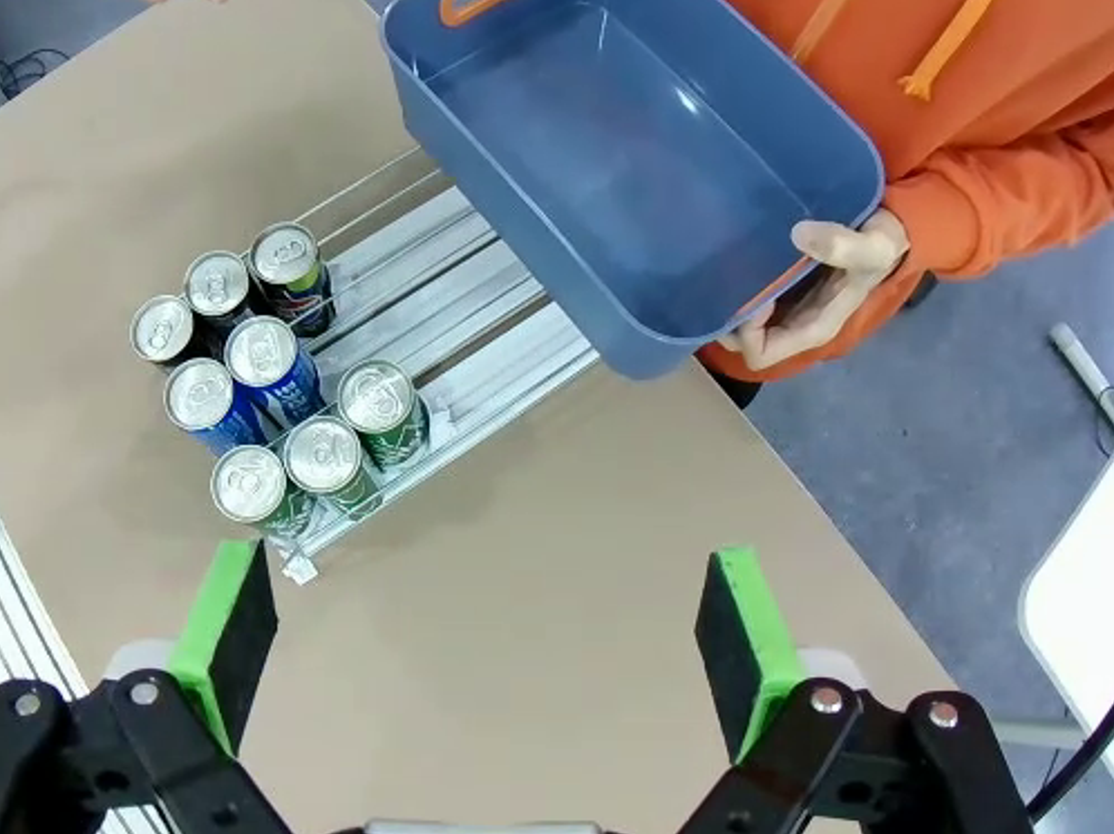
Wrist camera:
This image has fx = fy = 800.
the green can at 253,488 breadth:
49 mm
